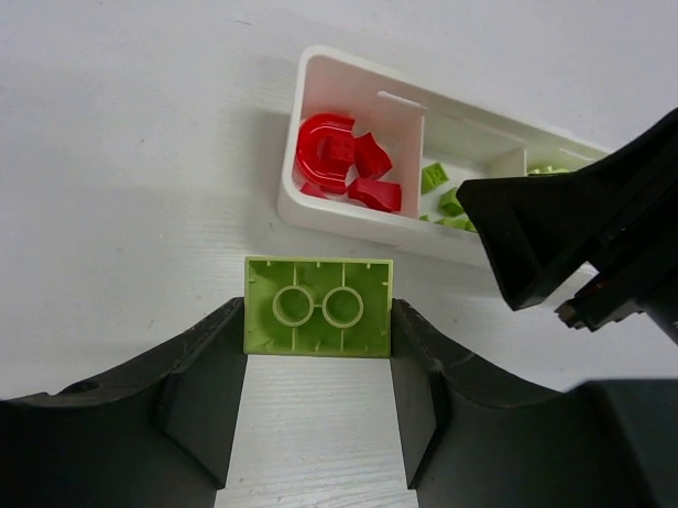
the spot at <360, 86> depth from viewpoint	26.5 cm
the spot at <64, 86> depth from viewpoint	25.3 cm
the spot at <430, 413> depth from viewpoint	8.7 cm
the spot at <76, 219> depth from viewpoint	24.0 cm
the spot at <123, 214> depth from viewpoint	24.9 cm
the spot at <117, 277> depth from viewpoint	24.1 cm
